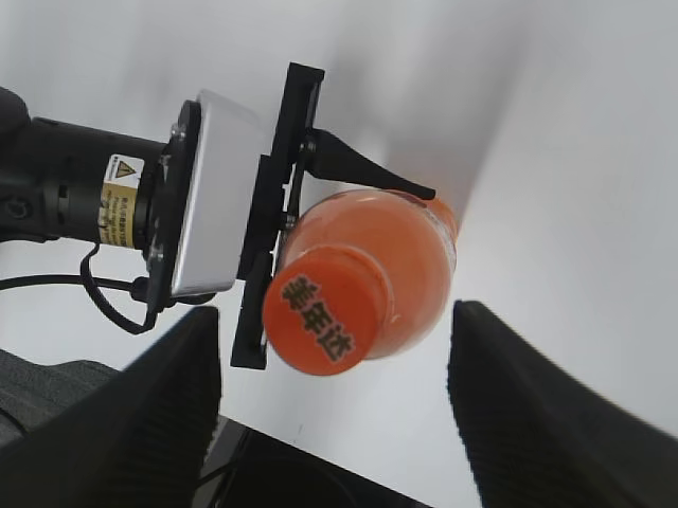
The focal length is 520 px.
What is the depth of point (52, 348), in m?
0.438
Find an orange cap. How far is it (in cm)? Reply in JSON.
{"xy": [325, 302], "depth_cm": 12.3}
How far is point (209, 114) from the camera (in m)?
0.180
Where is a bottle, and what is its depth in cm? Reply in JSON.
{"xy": [358, 291], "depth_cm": 12.3}
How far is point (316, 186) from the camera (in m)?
0.368
